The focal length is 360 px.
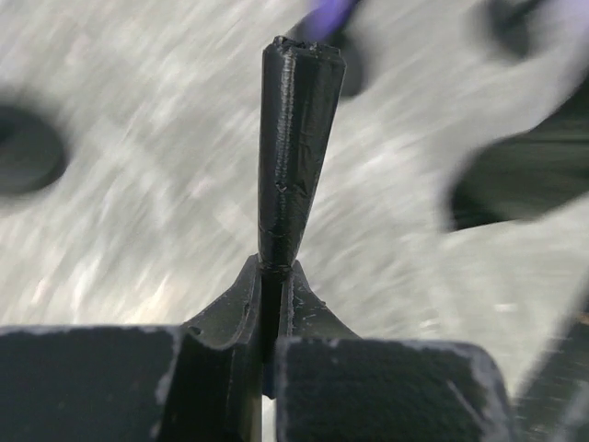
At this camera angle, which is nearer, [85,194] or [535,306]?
[85,194]

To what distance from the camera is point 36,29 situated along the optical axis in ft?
1.222

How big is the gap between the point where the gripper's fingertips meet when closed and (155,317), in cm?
24.5

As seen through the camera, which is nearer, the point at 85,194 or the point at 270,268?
the point at 270,268

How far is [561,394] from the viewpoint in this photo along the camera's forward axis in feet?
1.388

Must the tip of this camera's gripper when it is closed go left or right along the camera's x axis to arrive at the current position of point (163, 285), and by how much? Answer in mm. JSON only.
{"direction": "left", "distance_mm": 122}

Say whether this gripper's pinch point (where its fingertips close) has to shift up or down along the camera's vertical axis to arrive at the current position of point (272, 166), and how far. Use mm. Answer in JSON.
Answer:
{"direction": "up", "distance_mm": 34}

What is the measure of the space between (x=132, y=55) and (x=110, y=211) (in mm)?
174

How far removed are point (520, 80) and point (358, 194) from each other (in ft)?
1.021

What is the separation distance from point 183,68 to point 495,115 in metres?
0.405

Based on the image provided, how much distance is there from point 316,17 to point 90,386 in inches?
17.74

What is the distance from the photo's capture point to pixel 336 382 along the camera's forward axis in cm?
3.1

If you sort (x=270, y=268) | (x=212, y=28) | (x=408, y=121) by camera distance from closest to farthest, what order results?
(x=270, y=268)
(x=212, y=28)
(x=408, y=121)

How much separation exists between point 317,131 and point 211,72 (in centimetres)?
35.3

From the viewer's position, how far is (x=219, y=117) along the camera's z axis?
39.8cm

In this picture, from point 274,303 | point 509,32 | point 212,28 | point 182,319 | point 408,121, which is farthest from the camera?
point 509,32

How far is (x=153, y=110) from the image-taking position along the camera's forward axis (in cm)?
38.3

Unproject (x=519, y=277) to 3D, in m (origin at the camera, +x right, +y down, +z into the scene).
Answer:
(0.281, 0.067, 0.443)

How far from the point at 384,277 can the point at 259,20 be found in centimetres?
33.8

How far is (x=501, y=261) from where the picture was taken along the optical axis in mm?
441

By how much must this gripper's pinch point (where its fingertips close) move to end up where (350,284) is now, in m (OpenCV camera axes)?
(0.068, 0.049, 0.245)

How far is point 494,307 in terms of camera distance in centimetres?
42.8

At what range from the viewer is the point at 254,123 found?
15.95 inches

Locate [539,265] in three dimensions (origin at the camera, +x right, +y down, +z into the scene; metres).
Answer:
(0.313, 0.054, 0.453)

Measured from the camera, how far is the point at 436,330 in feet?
1.333

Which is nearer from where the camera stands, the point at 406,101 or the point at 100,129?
the point at 100,129

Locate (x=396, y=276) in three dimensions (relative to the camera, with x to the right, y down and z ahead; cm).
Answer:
(11.6, 6.0, 40.8)
